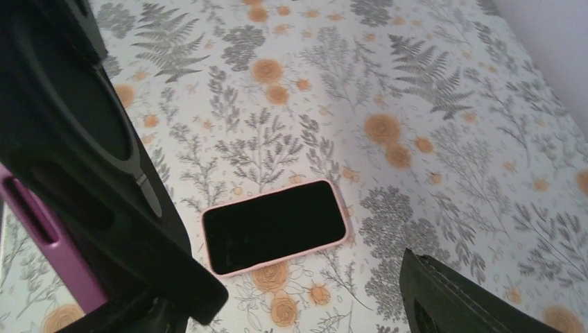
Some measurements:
> With the camera held level facing north, which way from centre lies the magenta-edged phone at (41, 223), east or west?
west
> If the gripper moved sideways into the magenta-edged phone, which side of the gripper, right or left, would trail behind the contact, as the camera sees it?
right
